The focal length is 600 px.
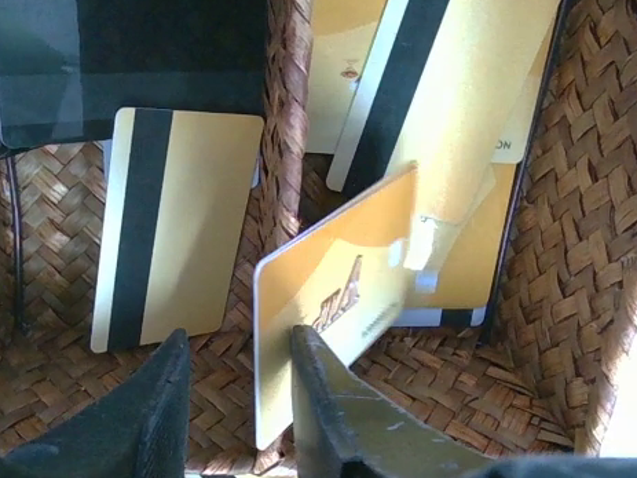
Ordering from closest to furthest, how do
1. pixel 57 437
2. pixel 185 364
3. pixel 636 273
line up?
1. pixel 57 437
2. pixel 185 364
3. pixel 636 273

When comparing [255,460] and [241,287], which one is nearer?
[255,460]

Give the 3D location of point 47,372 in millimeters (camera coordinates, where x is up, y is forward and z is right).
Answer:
(-46, 193, -93)

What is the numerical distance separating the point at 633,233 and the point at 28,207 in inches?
7.51

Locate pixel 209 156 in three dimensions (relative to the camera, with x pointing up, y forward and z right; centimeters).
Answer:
(2.7, 19.5, -3.6)

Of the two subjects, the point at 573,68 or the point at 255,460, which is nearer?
the point at 255,460

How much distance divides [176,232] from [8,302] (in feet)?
0.237

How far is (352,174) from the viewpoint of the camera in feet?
0.708

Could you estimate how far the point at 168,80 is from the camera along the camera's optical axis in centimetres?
17.6

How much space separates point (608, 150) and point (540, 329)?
0.215 ft

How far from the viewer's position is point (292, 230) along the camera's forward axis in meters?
0.142

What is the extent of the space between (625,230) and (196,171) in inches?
4.96

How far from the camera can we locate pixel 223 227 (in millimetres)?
209

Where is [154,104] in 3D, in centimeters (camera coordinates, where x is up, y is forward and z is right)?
(4.0, 17.5, -4.9)

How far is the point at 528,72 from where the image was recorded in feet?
0.702

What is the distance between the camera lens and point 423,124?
21.3cm

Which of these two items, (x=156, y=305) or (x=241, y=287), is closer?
(x=156, y=305)

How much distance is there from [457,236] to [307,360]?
0.127 m

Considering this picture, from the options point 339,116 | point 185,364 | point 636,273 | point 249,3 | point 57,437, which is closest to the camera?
point 57,437

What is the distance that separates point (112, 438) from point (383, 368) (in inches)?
6.21

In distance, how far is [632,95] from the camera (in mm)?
173

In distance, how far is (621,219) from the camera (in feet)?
0.571

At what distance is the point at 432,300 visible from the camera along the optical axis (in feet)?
0.789
